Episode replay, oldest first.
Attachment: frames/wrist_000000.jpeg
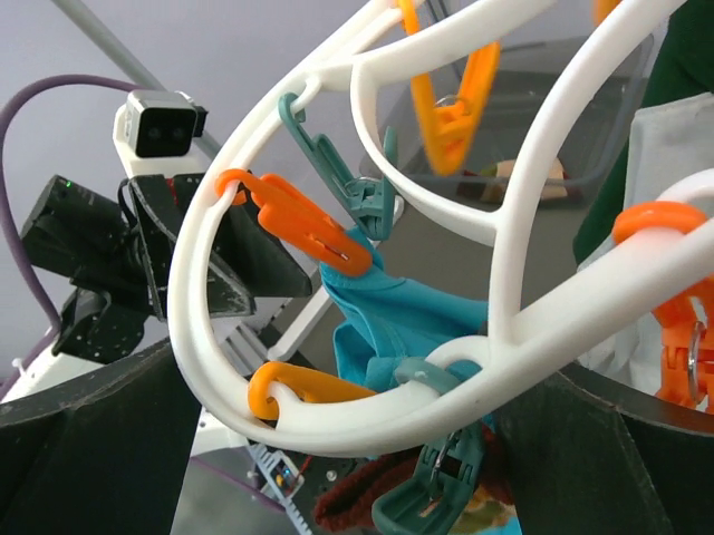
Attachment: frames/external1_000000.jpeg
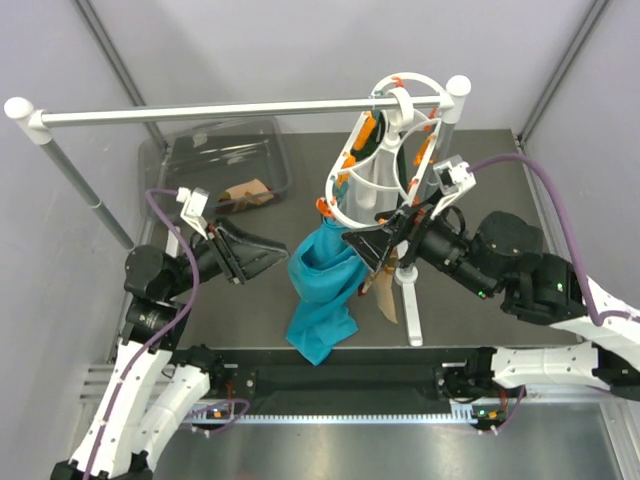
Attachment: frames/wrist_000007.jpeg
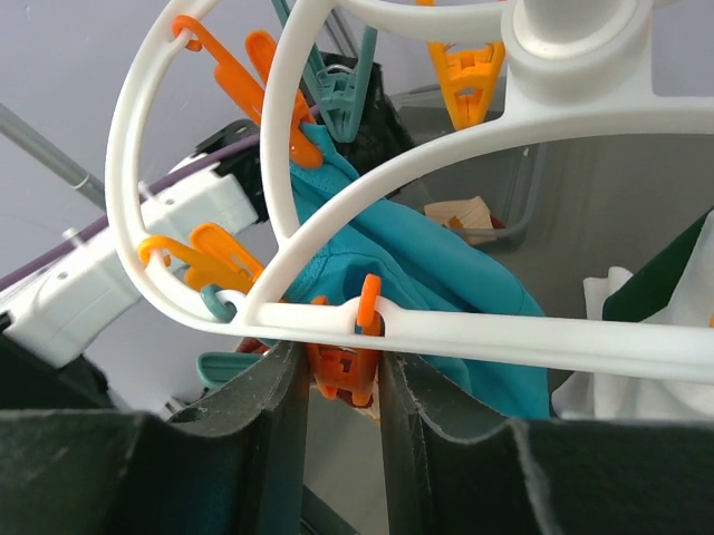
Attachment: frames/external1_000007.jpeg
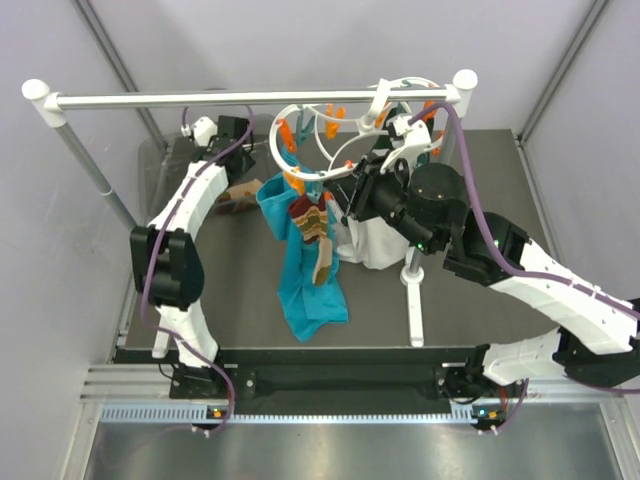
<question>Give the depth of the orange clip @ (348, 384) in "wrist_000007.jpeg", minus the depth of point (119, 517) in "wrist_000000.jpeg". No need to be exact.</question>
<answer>41 mm</answer>
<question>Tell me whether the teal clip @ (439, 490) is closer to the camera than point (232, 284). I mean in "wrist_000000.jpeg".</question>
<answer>yes</answer>
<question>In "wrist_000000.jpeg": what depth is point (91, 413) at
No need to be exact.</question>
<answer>79 mm</answer>
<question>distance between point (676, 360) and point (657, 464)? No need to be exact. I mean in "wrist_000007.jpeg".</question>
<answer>59 mm</answer>
